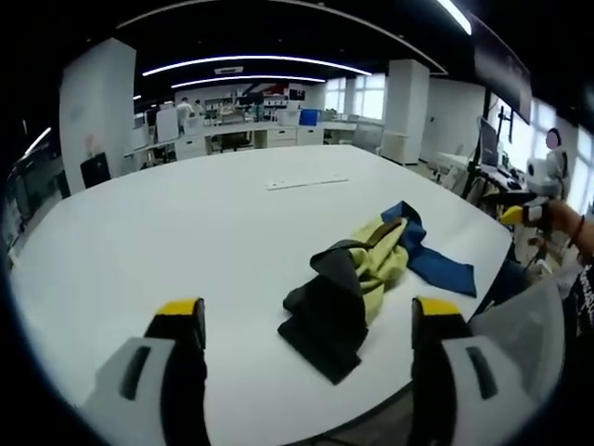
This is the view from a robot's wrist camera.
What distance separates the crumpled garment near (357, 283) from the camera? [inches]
9.0 in.

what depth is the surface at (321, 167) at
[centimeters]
81.1 cm.

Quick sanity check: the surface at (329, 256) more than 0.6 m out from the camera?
No.

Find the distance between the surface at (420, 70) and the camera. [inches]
112.1 in.

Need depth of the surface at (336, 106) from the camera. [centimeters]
590.0 cm.

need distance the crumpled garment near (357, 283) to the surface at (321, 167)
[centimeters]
65.4 cm.

